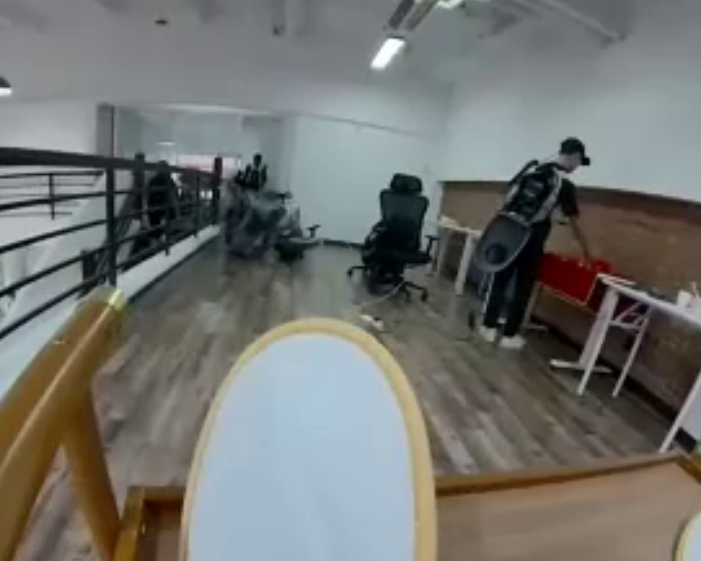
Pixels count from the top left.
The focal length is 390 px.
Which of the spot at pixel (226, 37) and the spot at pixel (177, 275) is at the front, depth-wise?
spot at pixel (177, 275)
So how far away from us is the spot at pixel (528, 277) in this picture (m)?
3.04
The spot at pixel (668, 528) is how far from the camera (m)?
0.27
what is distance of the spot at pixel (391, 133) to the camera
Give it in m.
6.08
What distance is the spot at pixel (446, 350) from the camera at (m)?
2.66
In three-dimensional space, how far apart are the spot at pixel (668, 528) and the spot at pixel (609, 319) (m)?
2.47
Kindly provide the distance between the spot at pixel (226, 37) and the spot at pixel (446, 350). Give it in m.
5.70
